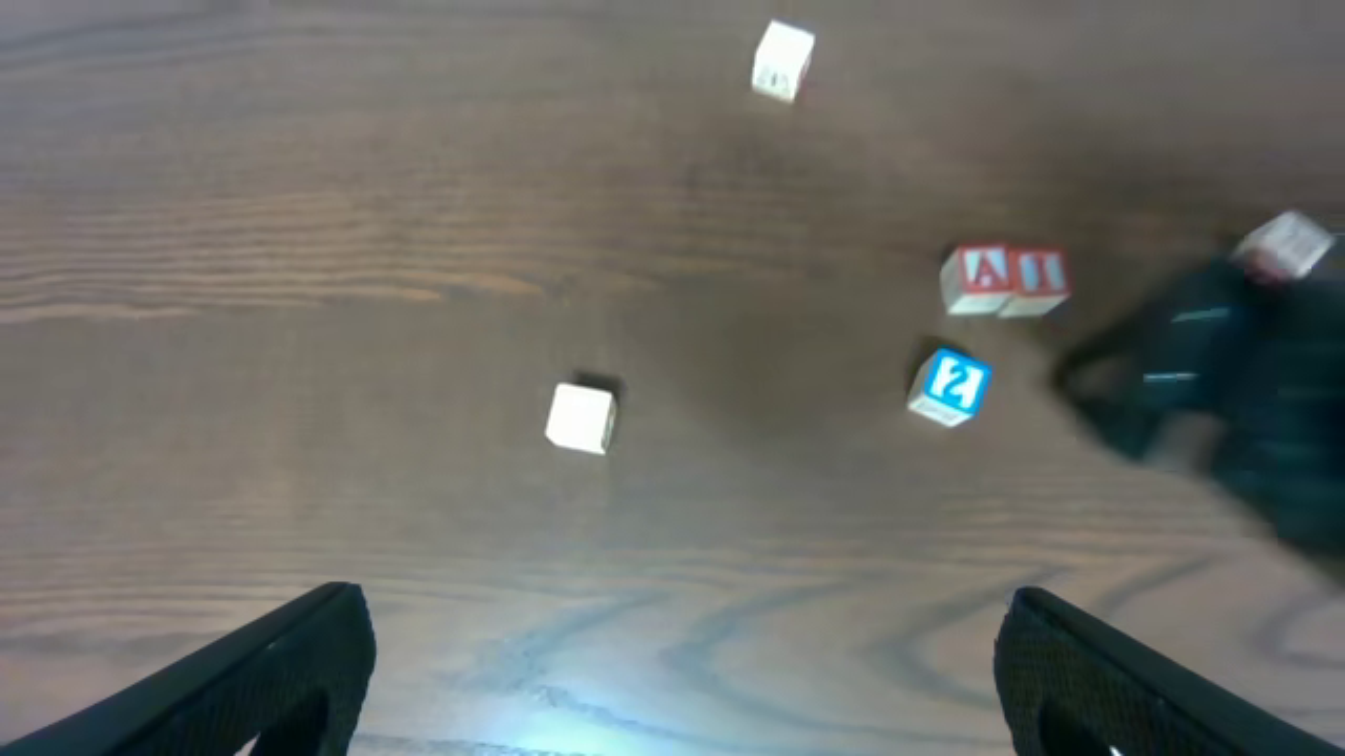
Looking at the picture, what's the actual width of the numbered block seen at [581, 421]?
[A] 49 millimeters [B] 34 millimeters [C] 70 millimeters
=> [B]
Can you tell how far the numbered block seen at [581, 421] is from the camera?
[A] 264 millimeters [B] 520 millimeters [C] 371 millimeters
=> [C]
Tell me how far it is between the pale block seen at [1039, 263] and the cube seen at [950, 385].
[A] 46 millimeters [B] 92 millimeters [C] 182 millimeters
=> [B]
